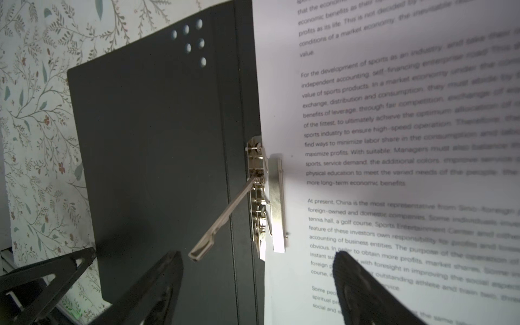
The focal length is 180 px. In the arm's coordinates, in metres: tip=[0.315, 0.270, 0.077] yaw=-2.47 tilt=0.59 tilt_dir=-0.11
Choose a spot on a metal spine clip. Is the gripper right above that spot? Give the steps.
Metal spine clip: pixel (270, 197)
Where the gripper would land: (286, 220)
Error right in the image ≈ -0.013 m
Error up in the image ≈ 0.017 m
Image right, in the arm's axes = (cos(yaw), sin(yaw)) = (cos(-2.47), sin(-2.47)) = (-0.783, -0.622)
Image up, in the arm's axes = (-sin(yaw), cos(yaw)) = (0.622, -0.783)
Move = error right * image right + error up * image up = -0.013 * (-0.783, -0.622) + 0.017 * (0.622, -0.783) = (0.021, -0.005) m
New position = tip + move = (0.315, 0.270) + (0.021, -0.005) = (0.336, 0.265) m
Length of the move = sqrt(0.021^2 + (-0.005)^2) = 0.022 m
Lined up (within 0.02 m)? 0.022 >= 0.02, so no
